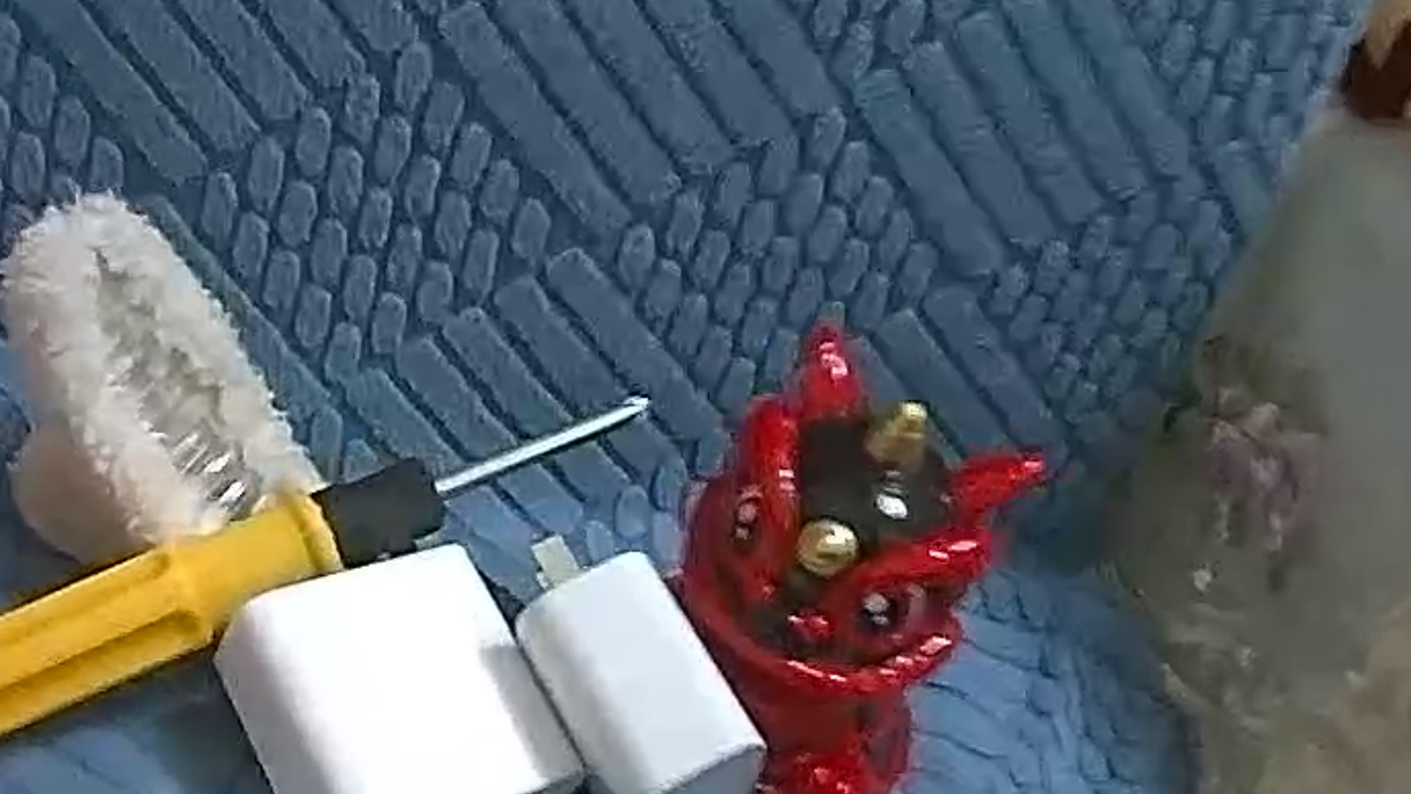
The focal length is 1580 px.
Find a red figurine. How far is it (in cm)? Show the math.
Pixel: (837, 612)
Edges: (687, 525), (954, 650)
Span in the image = √((954 − 687)² + (650 − 525)²) = 295 px
Physical span ≈ 5.9 cm
Depth = focal length × physical span / span in the image = 1580 × 5.9 / 295 = 31.6 cm
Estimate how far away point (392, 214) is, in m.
0.314
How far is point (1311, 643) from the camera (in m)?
0.347
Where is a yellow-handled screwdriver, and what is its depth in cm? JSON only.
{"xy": [109, 632], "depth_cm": 27.7}
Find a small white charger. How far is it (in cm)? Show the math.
Pixel: (647, 698)
Edges: (567, 739), (716, 667)
Span in the image = √((716 − 567)² + (739 − 667)²) = 165 px
Physical span ≈ 2.9 cm
Depth = focal length × physical span / span in the image = 1580 × 2.9 / 165 = 27.8 cm
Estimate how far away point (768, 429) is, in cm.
29.3
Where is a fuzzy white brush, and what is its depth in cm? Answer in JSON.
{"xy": [150, 386], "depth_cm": 27.6}
